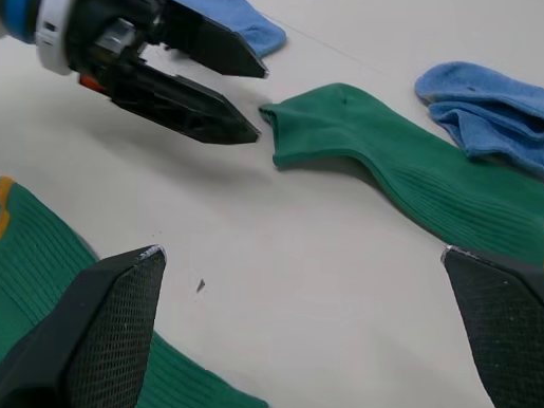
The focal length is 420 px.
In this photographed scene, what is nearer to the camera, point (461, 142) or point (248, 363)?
point (248, 363)

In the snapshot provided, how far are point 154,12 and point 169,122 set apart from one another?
0.195 feet

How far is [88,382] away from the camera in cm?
6.2

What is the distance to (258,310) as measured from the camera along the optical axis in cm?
20.4

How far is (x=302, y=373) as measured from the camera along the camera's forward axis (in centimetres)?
18.5

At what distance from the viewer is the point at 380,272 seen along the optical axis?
0.721ft

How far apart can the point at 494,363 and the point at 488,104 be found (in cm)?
24.1

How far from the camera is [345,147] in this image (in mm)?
249

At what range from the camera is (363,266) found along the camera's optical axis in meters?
0.221

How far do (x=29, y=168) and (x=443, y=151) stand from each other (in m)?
0.266

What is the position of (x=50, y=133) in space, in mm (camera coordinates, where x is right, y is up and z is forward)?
(-151, 48, 280)

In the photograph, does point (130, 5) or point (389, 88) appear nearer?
point (130, 5)

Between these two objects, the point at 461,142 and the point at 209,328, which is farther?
the point at 461,142

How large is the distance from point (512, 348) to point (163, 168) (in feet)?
0.736

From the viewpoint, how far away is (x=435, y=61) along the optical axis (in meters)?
0.346

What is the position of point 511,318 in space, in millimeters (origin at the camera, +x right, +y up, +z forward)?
(44, -21, 75)

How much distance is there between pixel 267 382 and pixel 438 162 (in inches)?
6.61

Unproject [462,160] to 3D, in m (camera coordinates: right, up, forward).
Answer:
(0.121, 0.028, 0.263)

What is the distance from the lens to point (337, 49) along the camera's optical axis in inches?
13.78

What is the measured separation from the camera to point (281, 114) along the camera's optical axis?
27.7 cm

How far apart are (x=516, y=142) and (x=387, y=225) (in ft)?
0.356

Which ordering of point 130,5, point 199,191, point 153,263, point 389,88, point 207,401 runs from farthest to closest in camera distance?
point 389,88, point 199,191, point 130,5, point 207,401, point 153,263

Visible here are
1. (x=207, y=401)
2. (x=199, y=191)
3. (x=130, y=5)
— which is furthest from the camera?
(x=199, y=191)
